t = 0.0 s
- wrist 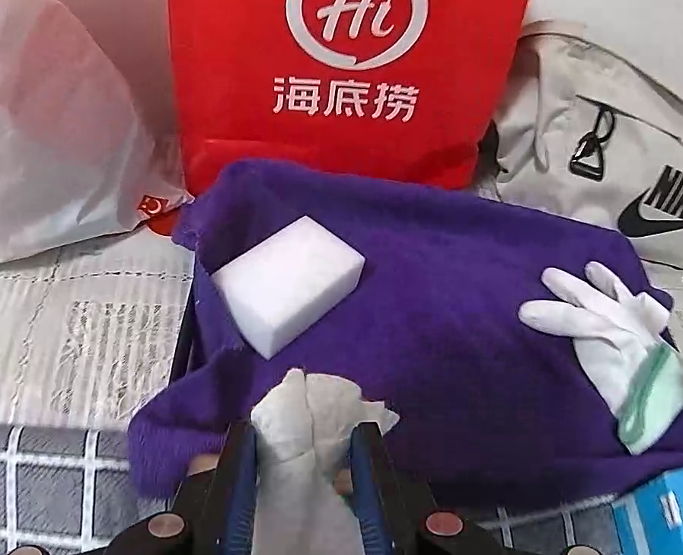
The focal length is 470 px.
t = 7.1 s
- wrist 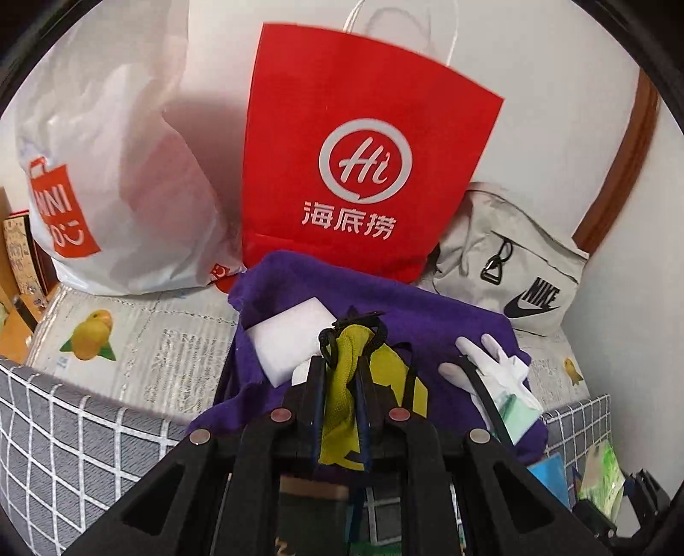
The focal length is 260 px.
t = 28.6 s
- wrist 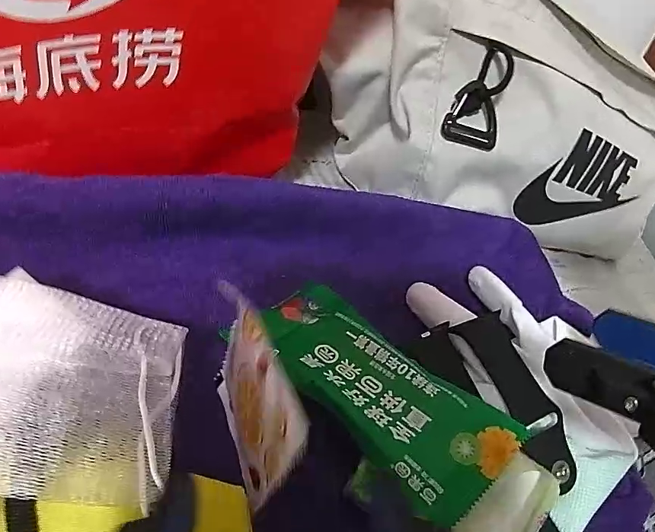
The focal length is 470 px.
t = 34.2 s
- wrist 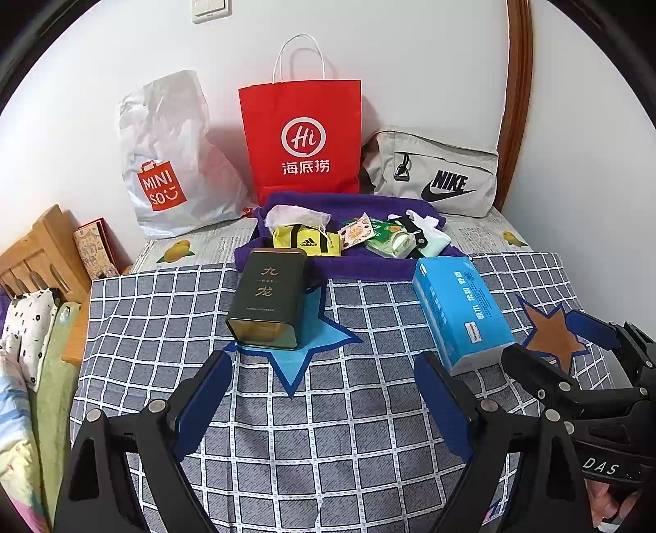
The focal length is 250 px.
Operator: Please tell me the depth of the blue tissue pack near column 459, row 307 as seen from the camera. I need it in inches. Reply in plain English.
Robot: About 10.6 inches from the camera.
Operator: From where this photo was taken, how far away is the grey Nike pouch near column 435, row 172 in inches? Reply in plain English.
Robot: Depth: 18.3 inches.
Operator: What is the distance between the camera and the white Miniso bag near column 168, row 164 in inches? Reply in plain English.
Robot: Depth: 13.2 inches.
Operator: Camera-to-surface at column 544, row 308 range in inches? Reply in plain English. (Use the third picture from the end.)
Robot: Around 12.8 inches.
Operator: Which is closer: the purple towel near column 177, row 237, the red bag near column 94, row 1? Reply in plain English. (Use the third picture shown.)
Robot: The red bag is nearer.
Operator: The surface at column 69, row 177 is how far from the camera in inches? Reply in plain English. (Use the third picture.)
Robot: Maybe 7.6 inches.
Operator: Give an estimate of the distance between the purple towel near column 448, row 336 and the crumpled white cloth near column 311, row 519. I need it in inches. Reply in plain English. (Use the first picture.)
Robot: Approximately 7.7 inches.
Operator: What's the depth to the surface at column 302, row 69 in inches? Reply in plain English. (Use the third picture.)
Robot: Somewhere near 8.2 inches.
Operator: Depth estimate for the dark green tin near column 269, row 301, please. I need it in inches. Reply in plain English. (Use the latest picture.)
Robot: Approximately 10.8 inches.
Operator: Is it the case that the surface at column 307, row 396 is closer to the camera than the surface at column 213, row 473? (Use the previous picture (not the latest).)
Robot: No.
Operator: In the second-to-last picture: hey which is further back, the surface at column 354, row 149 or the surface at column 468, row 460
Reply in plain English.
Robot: The surface at column 354, row 149 is further.
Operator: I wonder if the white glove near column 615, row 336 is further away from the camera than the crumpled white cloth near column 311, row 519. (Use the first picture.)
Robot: Yes.
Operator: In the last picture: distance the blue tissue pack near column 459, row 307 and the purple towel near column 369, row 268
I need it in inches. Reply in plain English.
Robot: About 5.6 inches apart.
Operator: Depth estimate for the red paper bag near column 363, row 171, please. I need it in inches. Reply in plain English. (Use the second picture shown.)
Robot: 8.7 inches or so.
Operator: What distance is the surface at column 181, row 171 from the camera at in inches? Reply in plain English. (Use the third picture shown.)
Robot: Close to 8.9 inches.
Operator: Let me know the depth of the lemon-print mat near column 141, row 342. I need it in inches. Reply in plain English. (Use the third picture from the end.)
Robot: 8.1 inches or so.
